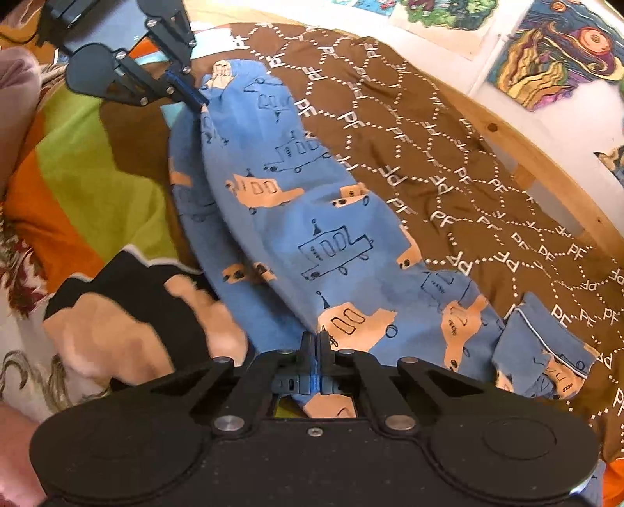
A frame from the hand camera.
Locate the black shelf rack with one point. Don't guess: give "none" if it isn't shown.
none
Is a wooden bed rail visible?
Yes.
which of pixel (406, 212) and the pants at (312, 234) does the camera see from farther away
Don't guess: give "none" if it isn't shown.
pixel (406, 212)
What distance is pixel (489, 58) from the camera at? Report lengths in millimetres.
455
